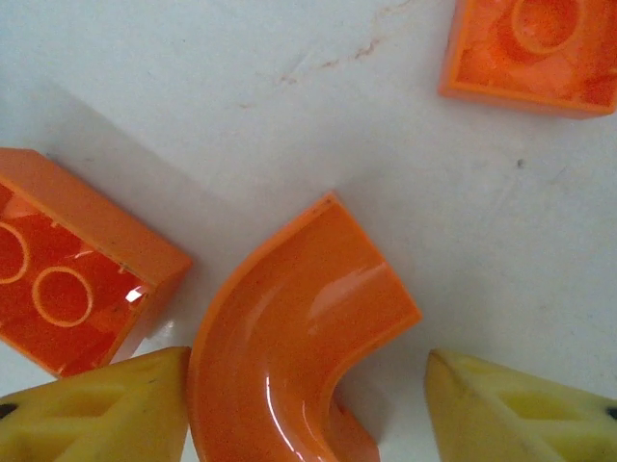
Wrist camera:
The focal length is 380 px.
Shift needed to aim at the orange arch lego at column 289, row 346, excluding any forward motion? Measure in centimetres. Left by 0.5 centimeters and up by 1.4 centimeters.
